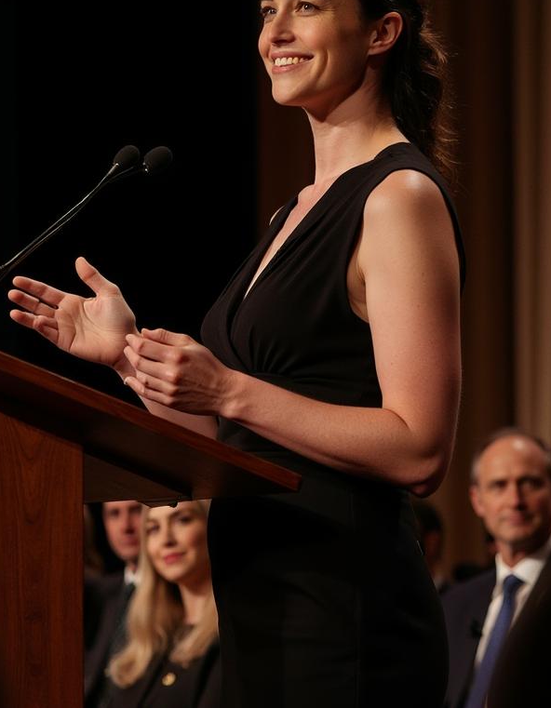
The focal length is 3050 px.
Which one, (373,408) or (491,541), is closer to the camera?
(373,408)

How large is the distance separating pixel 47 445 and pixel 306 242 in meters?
0.51

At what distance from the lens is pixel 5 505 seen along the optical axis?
3169 millimetres

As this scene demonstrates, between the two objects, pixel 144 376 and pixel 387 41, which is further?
pixel 387 41

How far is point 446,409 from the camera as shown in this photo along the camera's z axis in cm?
337

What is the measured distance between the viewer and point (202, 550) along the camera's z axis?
7.90 meters

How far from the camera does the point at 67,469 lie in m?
3.29

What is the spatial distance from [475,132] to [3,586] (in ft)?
33.6

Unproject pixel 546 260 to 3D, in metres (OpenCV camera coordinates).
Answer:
(1.12, -0.39, 12.60)

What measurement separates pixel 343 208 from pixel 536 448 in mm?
5584

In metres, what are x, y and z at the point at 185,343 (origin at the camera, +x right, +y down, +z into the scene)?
(-0.09, -0.01, 3.17)

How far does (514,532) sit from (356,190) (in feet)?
16.4

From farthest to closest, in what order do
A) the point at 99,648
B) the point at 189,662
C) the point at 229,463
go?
the point at 99,648
the point at 189,662
the point at 229,463

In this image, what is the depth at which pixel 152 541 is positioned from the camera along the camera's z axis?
26.4 ft

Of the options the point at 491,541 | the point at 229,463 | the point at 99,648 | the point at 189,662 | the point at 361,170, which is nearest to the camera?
the point at 229,463

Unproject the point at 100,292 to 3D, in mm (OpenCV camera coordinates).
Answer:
(-218, -77, 3812)

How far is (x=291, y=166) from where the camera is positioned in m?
14.4

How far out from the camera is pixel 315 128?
154 inches

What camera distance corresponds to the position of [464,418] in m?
13.2

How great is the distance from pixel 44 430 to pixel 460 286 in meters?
0.56

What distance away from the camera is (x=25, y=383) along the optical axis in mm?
3081

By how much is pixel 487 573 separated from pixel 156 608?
1.01 metres
